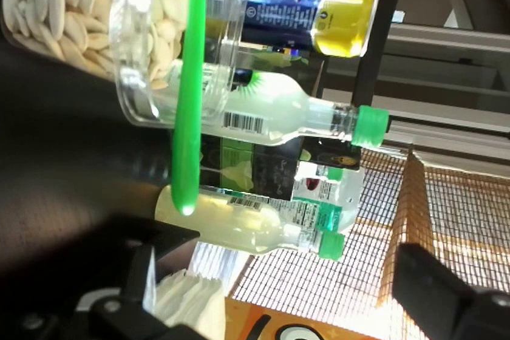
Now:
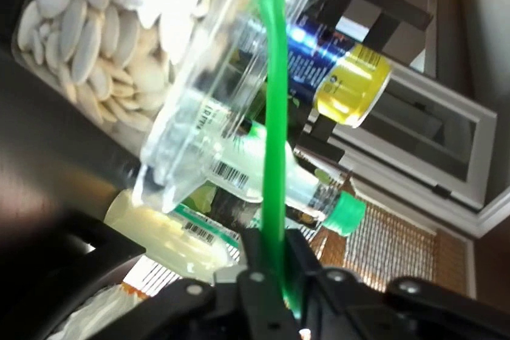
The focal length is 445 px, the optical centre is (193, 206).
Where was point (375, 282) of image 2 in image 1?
[476, 248]
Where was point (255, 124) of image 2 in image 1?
[256, 71]
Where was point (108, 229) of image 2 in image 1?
[159, 224]
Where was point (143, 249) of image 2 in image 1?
[197, 233]
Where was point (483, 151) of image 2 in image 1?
out of view
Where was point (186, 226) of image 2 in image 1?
[230, 201]
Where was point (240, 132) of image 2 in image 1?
[243, 82]
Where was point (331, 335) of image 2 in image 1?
on the gripper
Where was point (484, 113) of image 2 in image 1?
out of view
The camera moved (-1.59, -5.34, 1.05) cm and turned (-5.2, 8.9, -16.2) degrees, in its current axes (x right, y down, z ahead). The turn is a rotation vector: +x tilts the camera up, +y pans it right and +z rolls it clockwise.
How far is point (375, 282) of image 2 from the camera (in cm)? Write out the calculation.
Match in image 1: (476, 248)
Lens distortion: small
Without the rotation = (476, 248) rotated by (5.2, -8.9, 16.2) degrees = (370, 268)
Disparity in y = 268 - 282 = -14 px
Pixels from centre = 268 - 206 = 62 px
Depth = (focal length * move down - pixels from centre * move ahead) / disparity = (445 * (-5.34) - 62 * 1.05) / (-14) = (-2376.3 - 65.1) / (-14) = -2441.4 / (-14) = 174.4 cm
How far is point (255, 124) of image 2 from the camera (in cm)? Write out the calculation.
Match in image 1: (256, 71)
Lens distortion: small
Without the rotation = (256, 71) rotated by (5.2, -8.9, 16.2) degrees = (229, 42)
Disparity in y = 42 - 124 = -82 px
Pixels from centre = 42 - 206 = -164 px
Depth = (focal length * move down - pixels from centre * move ahead) / disparity = (445 * (-5.34) - (-164) * 1.05) / (-82) = (-2376.3 - (-172.2)) / (-82) = -2204.1 / (-82) = 26.9 cm
